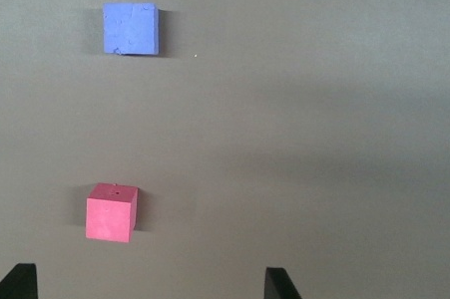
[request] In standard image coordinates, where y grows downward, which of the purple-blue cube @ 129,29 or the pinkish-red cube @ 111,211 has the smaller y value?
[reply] the purple-blue cube
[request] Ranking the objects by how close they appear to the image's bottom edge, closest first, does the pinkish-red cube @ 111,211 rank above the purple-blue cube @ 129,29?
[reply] yes
